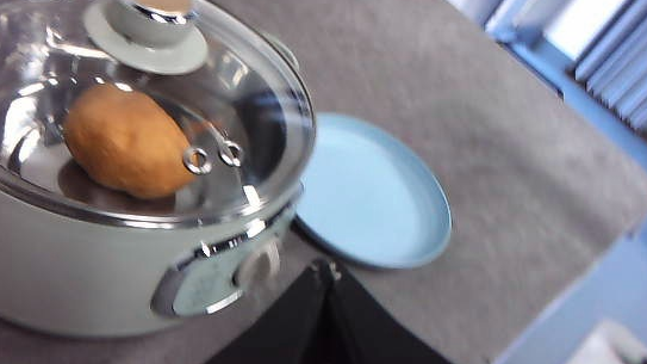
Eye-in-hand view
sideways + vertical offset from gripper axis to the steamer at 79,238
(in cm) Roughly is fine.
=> left 12, then down 5
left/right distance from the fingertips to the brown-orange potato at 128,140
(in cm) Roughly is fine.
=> left 13
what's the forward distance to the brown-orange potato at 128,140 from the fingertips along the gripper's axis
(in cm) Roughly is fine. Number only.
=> 21
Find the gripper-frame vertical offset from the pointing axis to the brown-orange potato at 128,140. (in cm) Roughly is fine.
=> down 3
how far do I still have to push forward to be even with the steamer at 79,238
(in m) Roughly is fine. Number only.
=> 0.12
